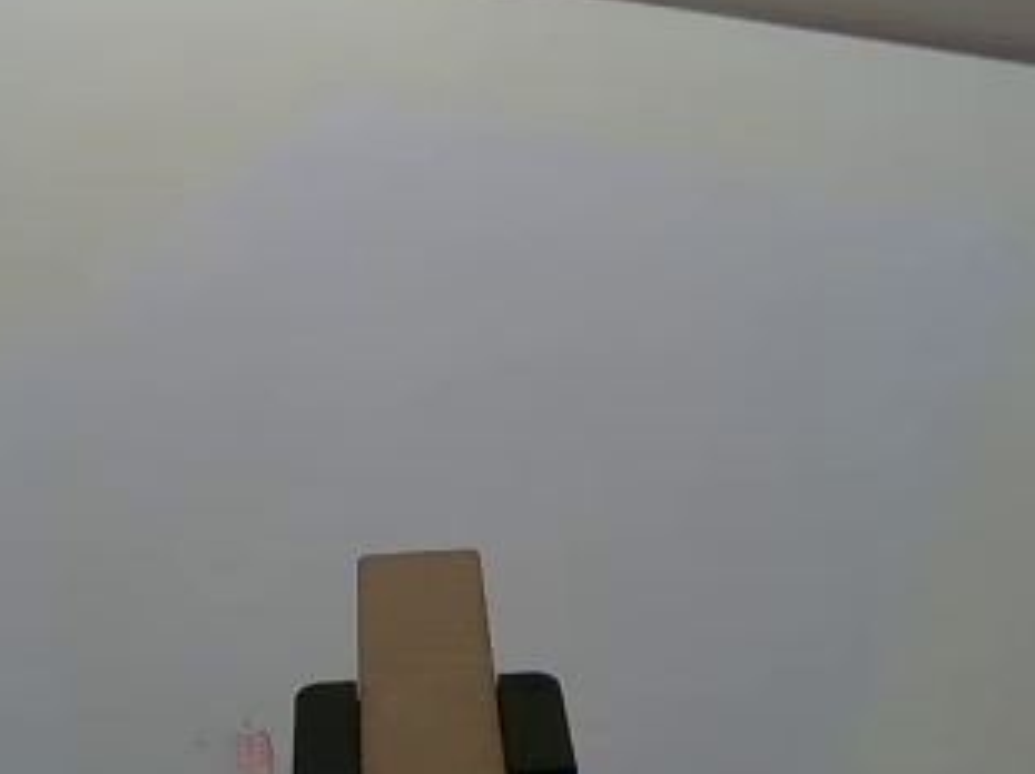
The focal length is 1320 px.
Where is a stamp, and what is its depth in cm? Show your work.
Pixel: (432, 725)
Opposite edges: (362, 757), (502, 750)
Apparent span = √((502 − 362)² + (757 − 750)²) = 140 px
Physical span ≈ 1.7 cm
Distance from the camera = focal length × physical span / apparent span = 1320 × 1.7 / 140 = 16.0 cm
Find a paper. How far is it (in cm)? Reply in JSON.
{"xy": [495, 348], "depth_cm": 30.6}
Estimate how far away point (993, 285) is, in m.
0.321
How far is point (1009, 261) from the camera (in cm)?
32.8
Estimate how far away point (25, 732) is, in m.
0.224
